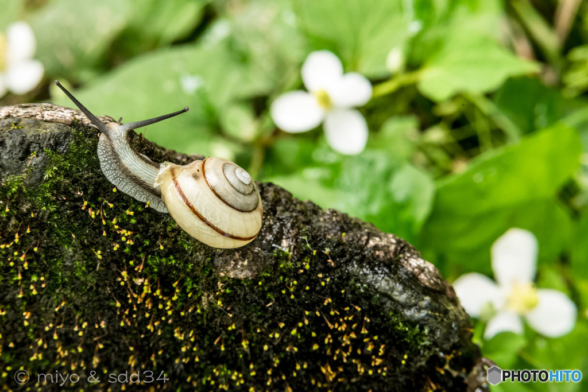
**Estimate the distance between the camera and the white flower seen at (515, 291).
[A] 14.7 cm
[B] 9.9 cm**
B

**How wide does the hand have to open to take the white flower seen at (515, 291)?
[A] 1.4 cm
[B] 2.5 cm**
B

